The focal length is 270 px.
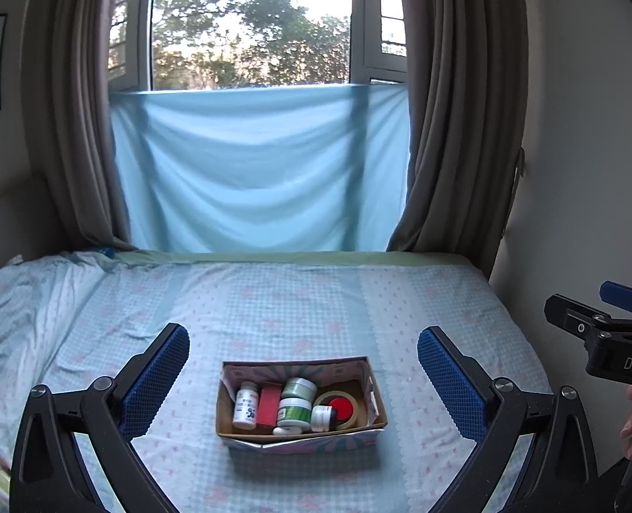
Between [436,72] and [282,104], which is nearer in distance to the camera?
[436,72]

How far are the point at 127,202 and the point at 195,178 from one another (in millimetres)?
409

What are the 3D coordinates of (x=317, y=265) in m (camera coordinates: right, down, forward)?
(0.005, 0.032, 0.941)

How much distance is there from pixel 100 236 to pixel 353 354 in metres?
1.086

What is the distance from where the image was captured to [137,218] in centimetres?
112.0

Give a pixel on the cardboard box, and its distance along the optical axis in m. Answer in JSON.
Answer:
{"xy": [300, 439], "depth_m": 0.399}

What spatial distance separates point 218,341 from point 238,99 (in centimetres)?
85.5

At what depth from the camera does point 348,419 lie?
47.5cm

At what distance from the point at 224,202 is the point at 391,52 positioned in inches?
37.17

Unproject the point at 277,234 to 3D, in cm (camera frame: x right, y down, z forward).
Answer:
(-17.2, -10.0, 119.8)

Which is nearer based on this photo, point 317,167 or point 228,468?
point 228,468

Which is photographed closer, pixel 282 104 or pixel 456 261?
pixel 282 104

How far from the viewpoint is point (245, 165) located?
102.1 cm

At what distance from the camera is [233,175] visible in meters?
1.042

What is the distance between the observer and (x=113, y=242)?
934mm

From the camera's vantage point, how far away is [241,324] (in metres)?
0.718

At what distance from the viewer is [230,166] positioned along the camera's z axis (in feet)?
3.347

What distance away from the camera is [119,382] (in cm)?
6.6
